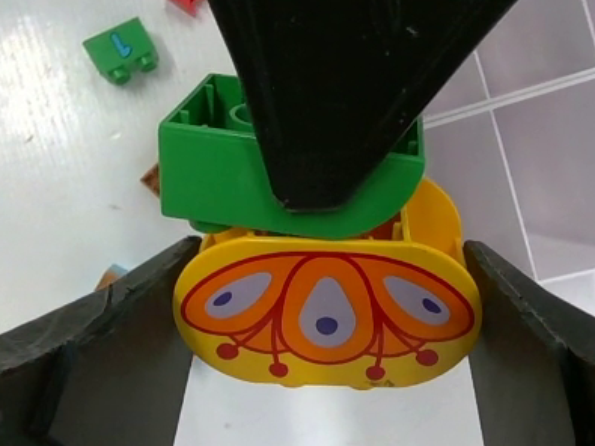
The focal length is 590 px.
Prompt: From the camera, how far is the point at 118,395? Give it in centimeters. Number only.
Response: 9.9

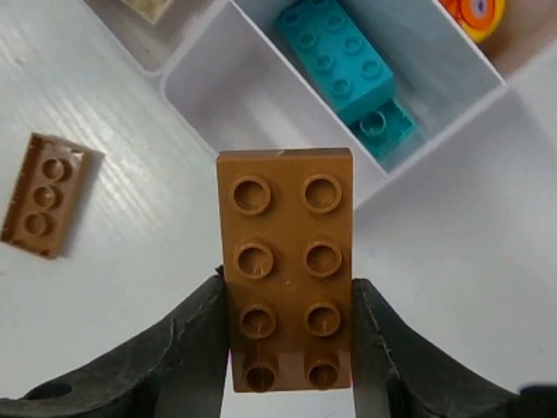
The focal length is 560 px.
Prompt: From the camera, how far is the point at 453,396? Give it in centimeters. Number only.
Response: 7.0

